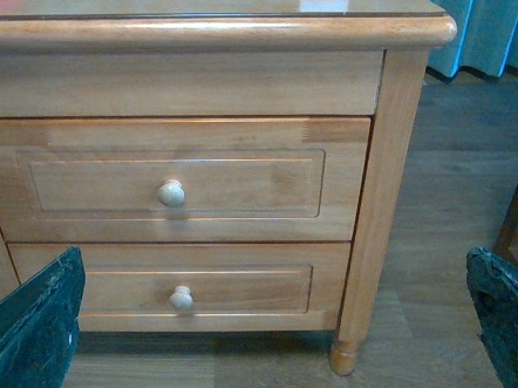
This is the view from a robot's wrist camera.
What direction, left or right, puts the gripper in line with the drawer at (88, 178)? Looks like left.
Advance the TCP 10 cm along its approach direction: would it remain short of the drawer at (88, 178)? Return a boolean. True
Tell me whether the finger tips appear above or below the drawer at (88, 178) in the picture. The finger tips appear below the drawer at (88, 178) in the picture.
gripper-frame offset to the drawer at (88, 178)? Move 14.5 cm to the left, 17.6 cm down and 30.2 cm forward.
